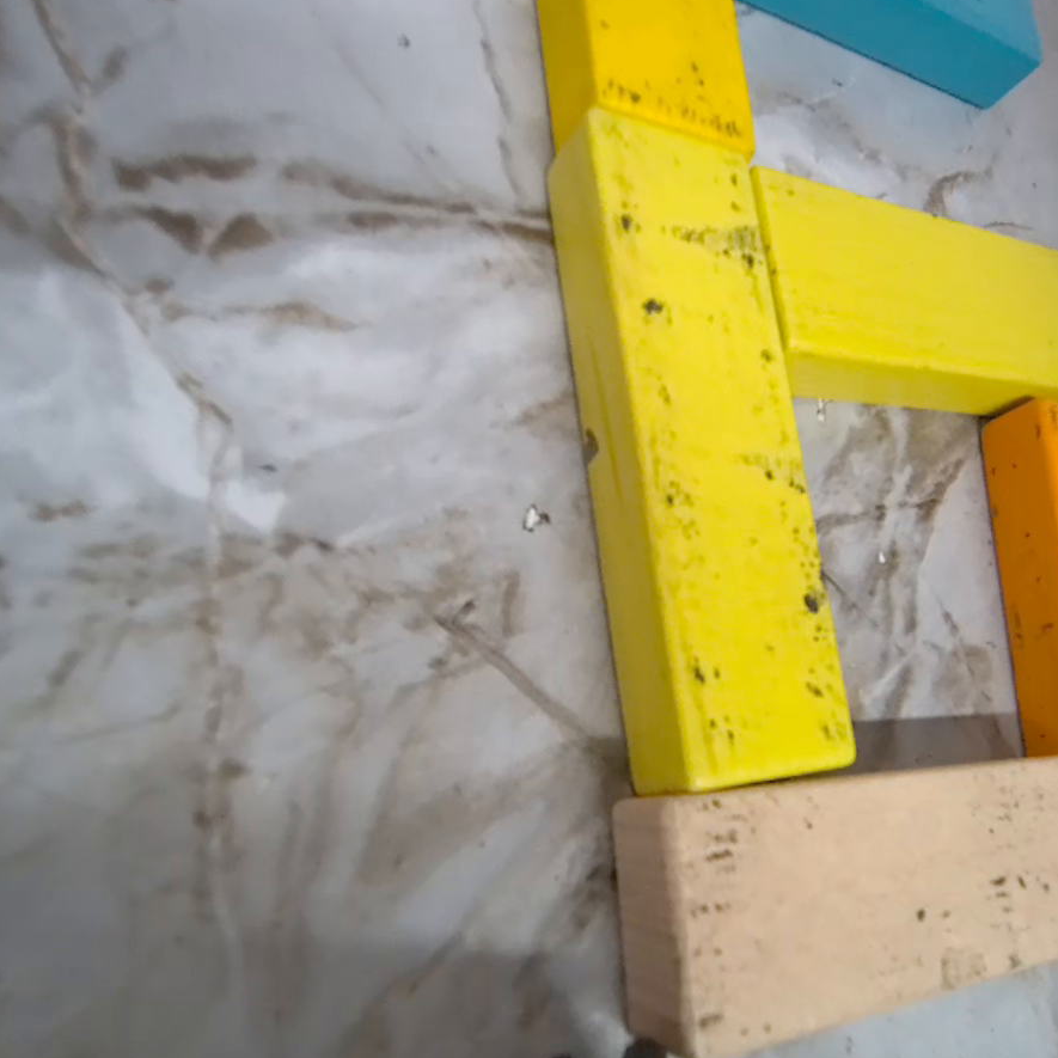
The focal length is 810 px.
Query: From this photo, how wide is the yellow block near 735,710?
Result: 0.03 meters
Query: Could you tell me how long the yellow block near 735,710 is in the real world?
Result: 0.09 meters
Query: How far back from the lens is the yellow block near 735,710?
Result: 0.10 meters
